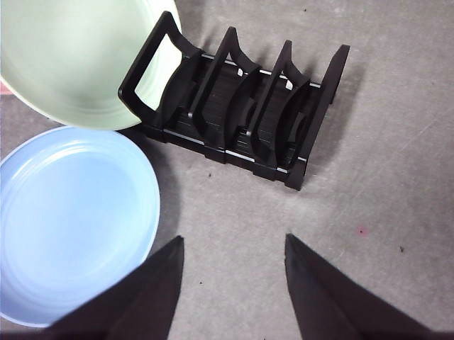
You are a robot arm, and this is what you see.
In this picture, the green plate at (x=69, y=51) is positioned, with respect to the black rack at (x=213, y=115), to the left.
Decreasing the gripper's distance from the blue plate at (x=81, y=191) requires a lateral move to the left.
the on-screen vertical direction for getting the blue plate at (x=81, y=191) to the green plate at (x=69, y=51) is up
